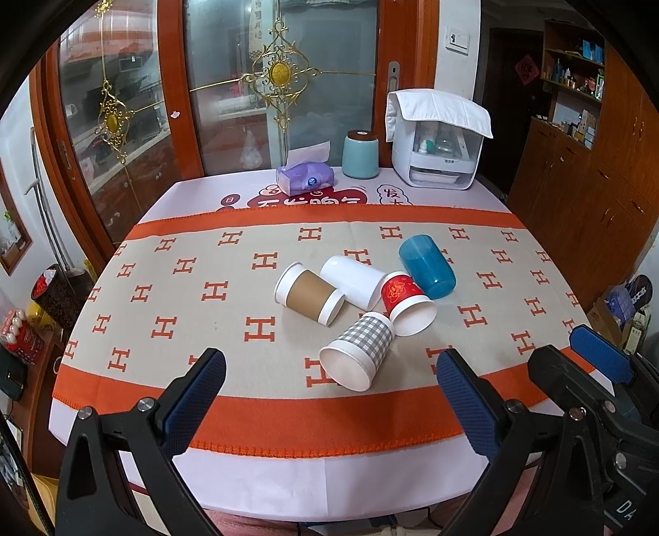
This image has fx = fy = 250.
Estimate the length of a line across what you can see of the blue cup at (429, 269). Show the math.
Real span: about 11.8 cm
Opposite edges: (408, 237), (446, 296)
Apparent span = sqrt((446 - 408)^2 + (296 - 237)^2) = 70 px
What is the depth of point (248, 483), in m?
0.21
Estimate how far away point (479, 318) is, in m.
0.37
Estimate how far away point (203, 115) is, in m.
0.63
